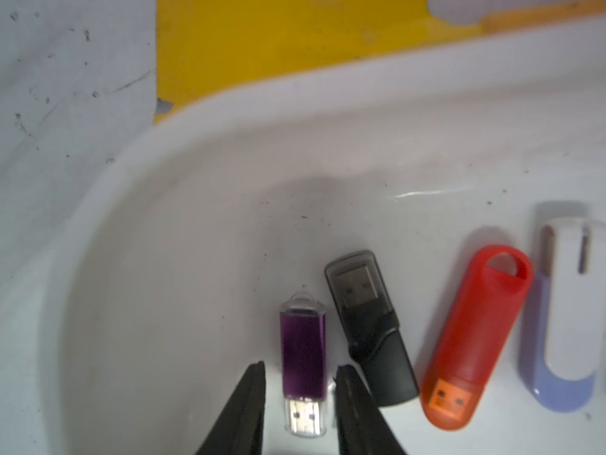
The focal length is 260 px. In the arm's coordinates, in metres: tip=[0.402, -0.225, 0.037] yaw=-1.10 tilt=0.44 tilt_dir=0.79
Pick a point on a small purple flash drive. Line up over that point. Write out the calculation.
Small purple flash drive: at (303, 313)
Going straight down, the gripper lands at: (307, 369)
Error right in the image ≈ -0.002 m
Error up in the image ≈ 0.020 m
Image right, in the arm's axes = (cos(yaw), sin(yaw)) = (cos(-1.10), sin(-1.10)) = (0.454, -0.891)
Image up, in the arm's axes = (-sin(yaw), cos(yaw)) = (0.891, 0.454)
Move = error right × image right + error up × image up = -0.002 × (0.454, -0.891) + 0.020 × (0.891, 0.454) = (0.017, 0.011) m
Target = tip + move = (0.402, -0.225) + (0.017, 0.011) = (0.419, -0.214) m
Distance to move = √(0.017² + 0.011²) = 0.02025 m
Lined up before moving (within 0.02 m)? 0.02025 ≥ 0.02, so no
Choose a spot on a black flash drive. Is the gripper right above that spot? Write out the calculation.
Black flash drive: at (365, 309)
Going straight down, the gripper lands at: (307, 369)
Error right in the image ≈ 0.021 m
Error up in the image ≈ 0.024 m
Image right, in the arm's axes = (cos(yaw), sin(yaw)) = (cos(-1.10), sin(-1.10)) = (0.454, -0.891)
Image up, in the arm's axes = (-sin(yaw), cos(yaw)) = (0.891, 0.454)
Move = error right × image right + error up × image up = 0.021 × (0.454, -0.891) + 0.024 × (0.891, 0.454) = (0.031, -0.008) m
Target = tip + move = (0.402, -0.225) + (0.031, -0.008) = (0.433, -0.233) m
Distance to move = √(0.031² + (-0.008)²) = 0.032 m
Lined up (within 0.02 m)? 0.032 ≥ 0.02, so no
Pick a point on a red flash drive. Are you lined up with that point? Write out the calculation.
Red flash drive: at (487, 304)
Going straight down, the gripper lands at: (307, 369)
Error right in the image ≈ 0.061 m
Error up in the image ≈ 0.027 m
Image right, in the arm's axes = (cos(yaw), sin(yaw)) = (cos(-1.10), sin(-1.10)) = (0.454, -0.891)
Image up, in the arm's axes = (-sin(yaw), cos(yaw)) = (0.891, 0.454)
Move = error right × image right + error up × image up = 0.061 × (0.454, -0.891) + 0.027 × (0.891, 0.454) = (0.052, -0.042) m
Target = tip + move = (0.402, -0.225) + (0.052, -0.042) = (0.454, -0.267) m
Distance to move = √(0.052² + (-0.042)²) = 0.067 m
Lined up (within 0.02 m)? 0.067 ≥ 0.02, so no
